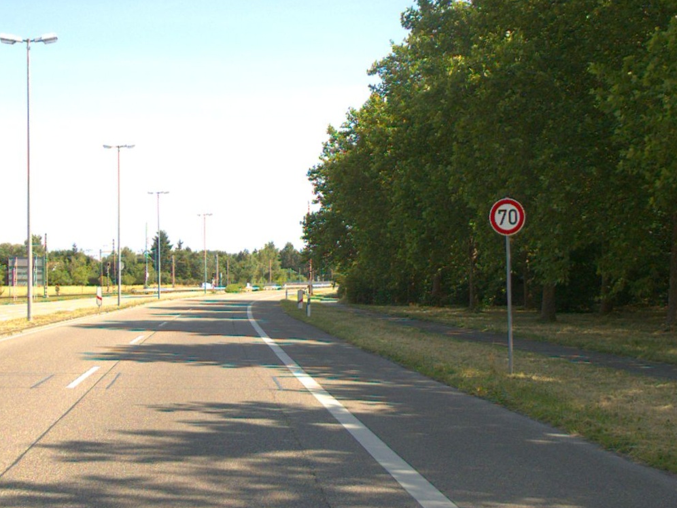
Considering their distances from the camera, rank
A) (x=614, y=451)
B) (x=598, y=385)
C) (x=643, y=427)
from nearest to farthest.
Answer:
1. (x=614, y=451)
2. (x=643, y=427)
3. (x=598, y=385)

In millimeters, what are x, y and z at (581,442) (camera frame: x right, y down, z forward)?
(2456, 1824, 11420)

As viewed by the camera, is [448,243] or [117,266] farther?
[117,266]

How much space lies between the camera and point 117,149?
71.7m

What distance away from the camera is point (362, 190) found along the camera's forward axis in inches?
2564

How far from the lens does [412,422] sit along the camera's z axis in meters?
12.7

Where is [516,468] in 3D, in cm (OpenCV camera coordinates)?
(153, 177, 968)

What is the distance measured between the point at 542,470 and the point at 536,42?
26.9 meters

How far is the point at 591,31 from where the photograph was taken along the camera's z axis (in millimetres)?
33223

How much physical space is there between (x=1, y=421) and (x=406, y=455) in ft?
15.3

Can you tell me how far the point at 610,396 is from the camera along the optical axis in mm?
15509

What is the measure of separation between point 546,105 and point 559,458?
2314 centimetres

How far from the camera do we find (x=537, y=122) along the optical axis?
33.8 m

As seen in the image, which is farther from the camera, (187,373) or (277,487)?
(187,373)

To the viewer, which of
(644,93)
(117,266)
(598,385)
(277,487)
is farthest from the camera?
(117,266)

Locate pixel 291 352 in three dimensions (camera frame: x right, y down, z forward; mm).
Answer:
(-1077, 2175, 25297)

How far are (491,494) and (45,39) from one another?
117 feet

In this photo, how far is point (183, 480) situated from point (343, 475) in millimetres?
1307

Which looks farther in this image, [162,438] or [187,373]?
[187,373]

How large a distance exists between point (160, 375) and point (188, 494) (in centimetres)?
1053

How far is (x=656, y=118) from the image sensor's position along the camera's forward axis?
22857 millimetres

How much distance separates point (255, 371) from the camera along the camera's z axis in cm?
1951

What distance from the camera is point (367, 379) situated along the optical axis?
18.5 m
